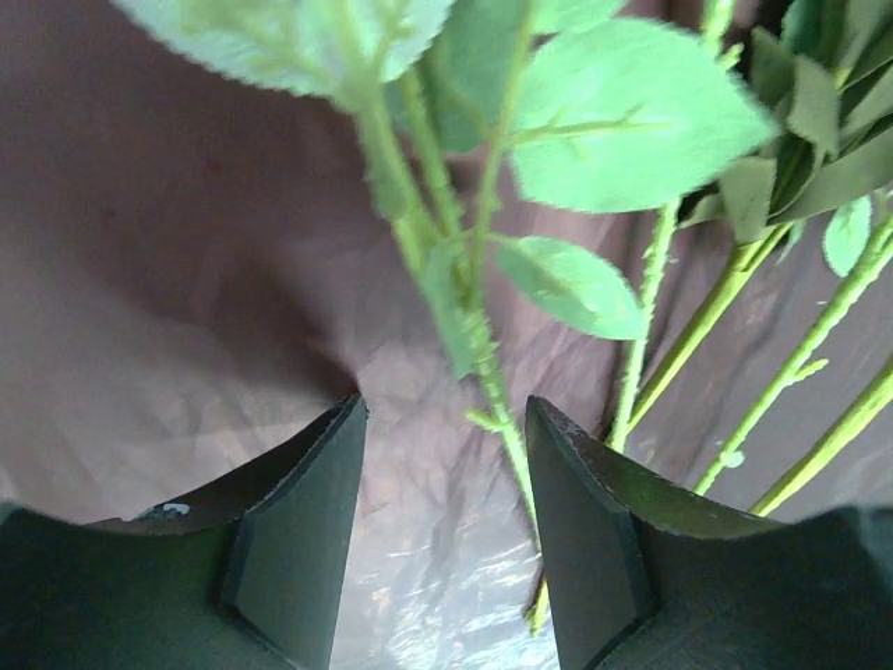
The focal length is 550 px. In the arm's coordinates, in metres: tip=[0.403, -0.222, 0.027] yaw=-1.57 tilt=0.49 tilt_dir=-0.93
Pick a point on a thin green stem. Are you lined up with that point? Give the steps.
Thin green stem: at (867, 415)
Going straight down, the gripper lands at: (432, 388)
Gap right in the image ≈ 0.104 m
Gap up in the image ≈ -0.001 m
Image right, in the arm's axes = (cos(yaw), sin(yaw)) = (cos(-1.57), sin(-1.57)) = (0.001, -1.000)
Image up, in the arm's axes = (-sin(yaw), cos(yaw)) = (1.000, 0.001)
Move = gap right × image right + gap up × image up = 0.104 × (0.001, -1.000) + (-0.001) × (1.000, 0.001) = (-0.001, -0.104) m
New position = tip + move = (0.403, -0.222) + (-0.001, -0.104) = (0.402, -0.326) m
Distance to move = √((-0.001)² + (-0.104)²) = 0.104 m
Lined up (within 0.02 m)? 0.104 ≥ 0.02, so no
